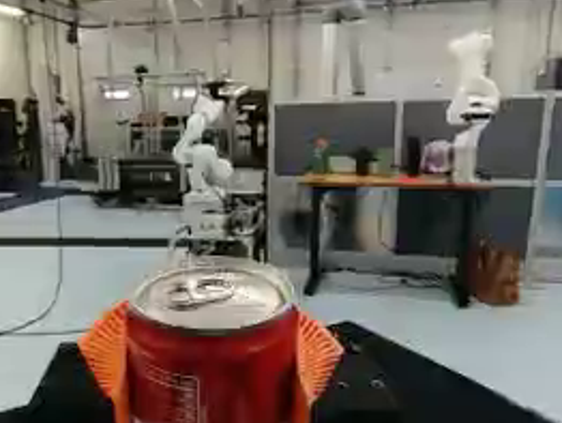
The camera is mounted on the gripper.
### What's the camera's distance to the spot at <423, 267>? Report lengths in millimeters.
3703 mm

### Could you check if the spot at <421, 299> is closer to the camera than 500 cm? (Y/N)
Y

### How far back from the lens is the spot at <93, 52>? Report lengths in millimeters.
7634 mm

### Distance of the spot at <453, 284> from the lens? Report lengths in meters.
3.355 m

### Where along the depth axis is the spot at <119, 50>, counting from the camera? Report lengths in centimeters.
758.1 cm

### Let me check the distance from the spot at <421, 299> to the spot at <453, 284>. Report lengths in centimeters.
27.0 cm

